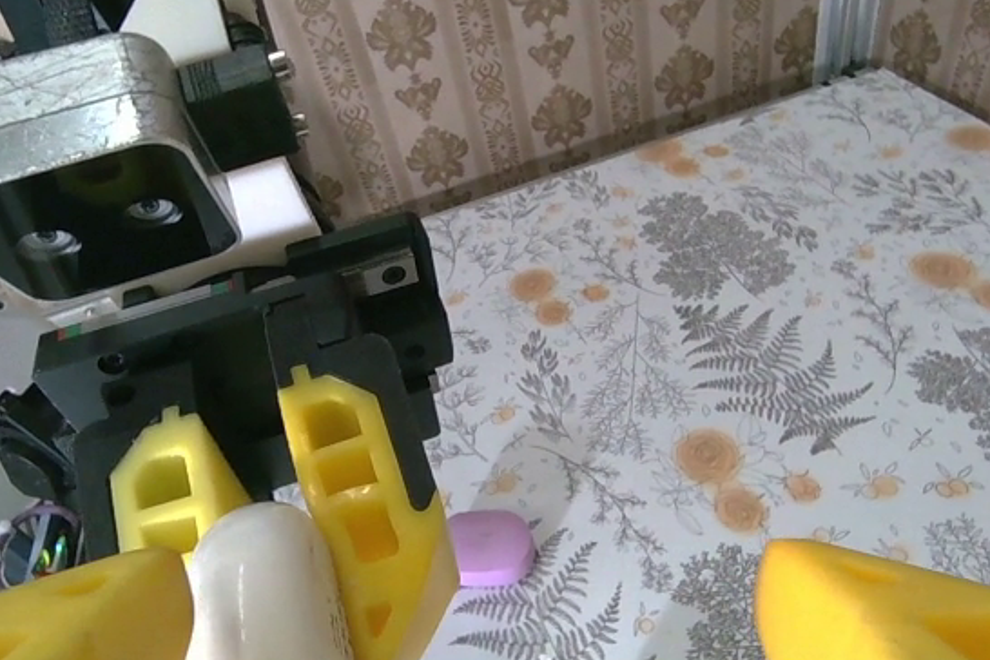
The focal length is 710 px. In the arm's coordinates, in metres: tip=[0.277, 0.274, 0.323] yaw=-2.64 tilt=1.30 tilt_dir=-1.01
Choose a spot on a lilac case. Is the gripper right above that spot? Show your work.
Lilac case: at (488, 550)
Where the gripper would land: below the image
Offset right in the image ≈ -0.045 m
Offset up in the image ≈ 0.171 m
Image right, in the arm's axes = (cos(yaw), sin(yaw)) = (cos(-2.64), sin(-2.64)) = (-0.877, -0.481)
Image up, in the arm's axes = (-sin(yaw), cos(yaw)) = (0.481, -0.877)
Move = offset right × image right + offset up × image up = -0.045 × (-0.877, -0.481) + 0.171 × (0.481, -0.877) = (0.122, -0.128) m
Goal = tip + move = (0.277, 0.274) + (0.122, -0.128) = (0.399, 0.146) m
Length of the move = √(0.122² + (-0.128)²) = 0.177 m
Lined up (within 0.02 m)? 0.177 ≥ 0.02, so no
